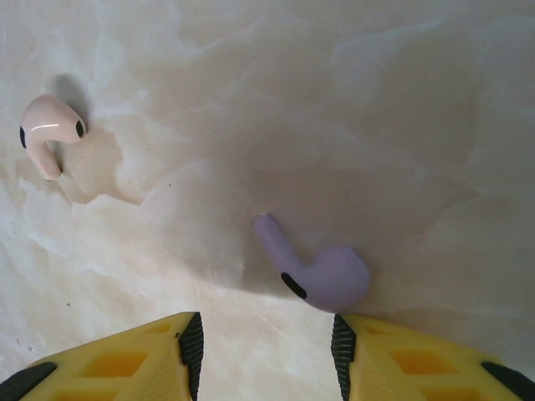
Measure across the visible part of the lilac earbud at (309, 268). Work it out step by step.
True size: about 2.9 cm
Endpoints: (265, 250), (366, 291)
Size in pixels = sqrt((366 - 265)^2 + (291 - 250)^2) = 109 px
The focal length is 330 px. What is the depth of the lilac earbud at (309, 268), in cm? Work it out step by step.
Depth = focal length * true size / size in pixels = 330 * 2.9 / 109 = 8.8 cm
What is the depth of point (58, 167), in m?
0.117
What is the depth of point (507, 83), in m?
0.060
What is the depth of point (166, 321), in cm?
8.3
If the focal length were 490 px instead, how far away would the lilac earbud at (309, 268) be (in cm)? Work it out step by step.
Depth = focal length * true size / size in pixels = 490 * 2.9 / 109 = 13.0 cm
